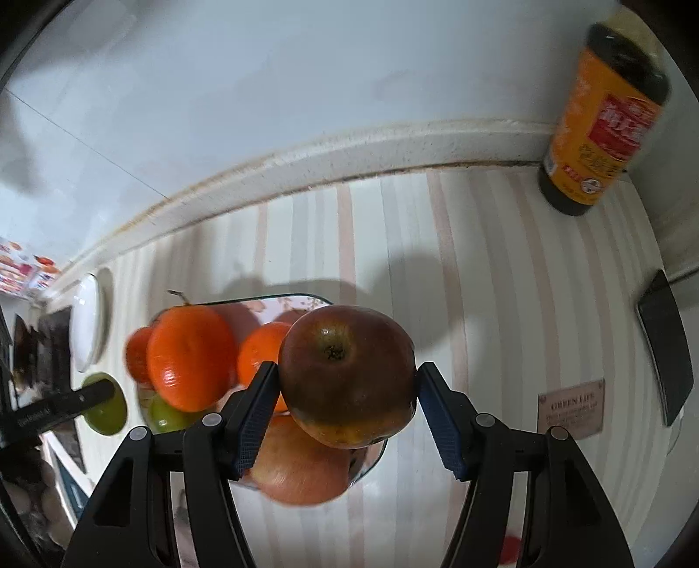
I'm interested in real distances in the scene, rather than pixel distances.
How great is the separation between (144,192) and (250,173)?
138 millimetres

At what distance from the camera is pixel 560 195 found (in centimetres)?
16.3

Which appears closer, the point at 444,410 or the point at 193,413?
the point at 444,410

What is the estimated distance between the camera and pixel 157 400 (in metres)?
0.178

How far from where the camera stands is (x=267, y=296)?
20.0 centimetres

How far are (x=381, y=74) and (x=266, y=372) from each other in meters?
0.191

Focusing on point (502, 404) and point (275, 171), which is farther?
point (275, 171)

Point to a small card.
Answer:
(572,409)

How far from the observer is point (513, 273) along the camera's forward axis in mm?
182

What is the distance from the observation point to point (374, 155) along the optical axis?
208 millimetres

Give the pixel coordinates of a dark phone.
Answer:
[664,345]

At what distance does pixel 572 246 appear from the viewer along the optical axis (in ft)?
0.559

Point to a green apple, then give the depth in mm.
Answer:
(164, 417), 174 mm

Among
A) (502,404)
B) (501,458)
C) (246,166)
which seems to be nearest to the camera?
(501,458)

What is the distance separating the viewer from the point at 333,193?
237 millimetres

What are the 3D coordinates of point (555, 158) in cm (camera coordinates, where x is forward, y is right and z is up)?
(14.4, 16.4, 10.9)

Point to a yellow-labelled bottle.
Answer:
[603, 122]

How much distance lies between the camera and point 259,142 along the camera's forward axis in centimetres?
19.5

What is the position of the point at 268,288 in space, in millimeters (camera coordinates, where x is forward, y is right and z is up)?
(234, -71, 7)

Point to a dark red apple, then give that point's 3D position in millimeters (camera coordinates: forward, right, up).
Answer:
[347, 382], at (94, 0, -31)

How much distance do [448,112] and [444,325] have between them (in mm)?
169

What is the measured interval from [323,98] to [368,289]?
0.493 feet
